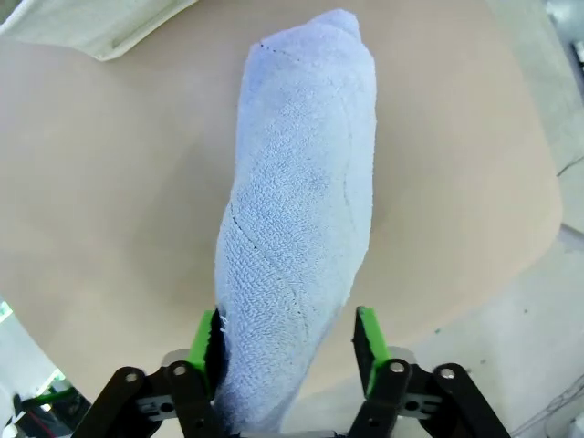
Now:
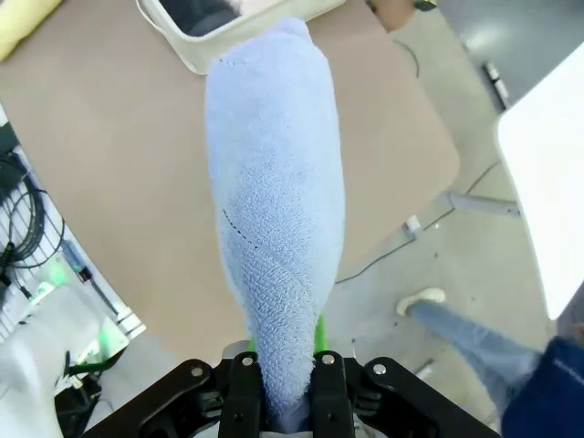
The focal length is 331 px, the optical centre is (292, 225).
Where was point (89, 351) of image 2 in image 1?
[53, 380]
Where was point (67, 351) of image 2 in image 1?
[16, 394]
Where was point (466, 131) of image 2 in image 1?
[548, 120]
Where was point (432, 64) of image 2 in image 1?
[514, 33]
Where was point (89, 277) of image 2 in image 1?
hidden
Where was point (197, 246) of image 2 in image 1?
[124, 325]
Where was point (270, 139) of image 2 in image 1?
moved
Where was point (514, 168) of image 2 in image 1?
out of view
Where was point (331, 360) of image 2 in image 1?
on the gripper
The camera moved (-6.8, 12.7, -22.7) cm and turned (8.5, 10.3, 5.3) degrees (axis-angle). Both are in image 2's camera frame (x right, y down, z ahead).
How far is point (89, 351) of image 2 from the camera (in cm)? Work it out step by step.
In image 1: (53, 380)
Lens distortion: too large to triangulate
Depth ≈ 53.6 cm
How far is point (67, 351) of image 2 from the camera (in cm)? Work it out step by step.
In image 1: (16, 394)
Lens distortion: too large to triangulate
Depth ≈ 43.5 cm
